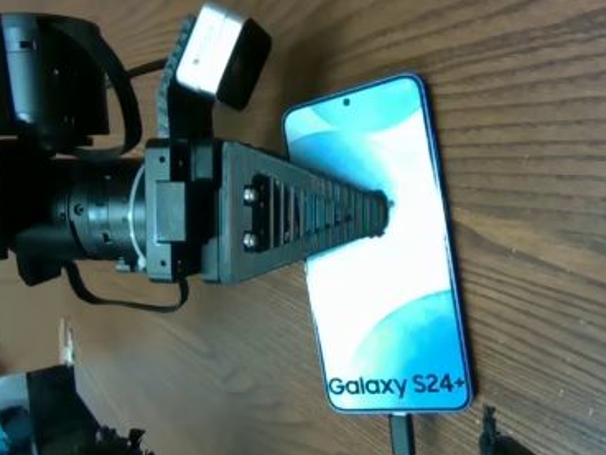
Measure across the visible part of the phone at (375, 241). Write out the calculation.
Real size ≈ 16.2 cm
Endpoints: (352, 89), (402, 411)
Apparent size = sqrt((402 - 352)^2 + (411 - 89)^2) = 326 px
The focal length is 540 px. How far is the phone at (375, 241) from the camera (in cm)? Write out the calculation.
Distance = focal length * real size / apparent size = 540 * 16.2 / 326 = 26.8 cm
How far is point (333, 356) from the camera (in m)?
0.290
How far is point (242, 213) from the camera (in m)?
0.244
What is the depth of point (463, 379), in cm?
24.6
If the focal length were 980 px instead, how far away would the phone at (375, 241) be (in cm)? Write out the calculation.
Distance = focal length * real size / apparent size = 980 * 16.2 / 326 = 48.7 cm
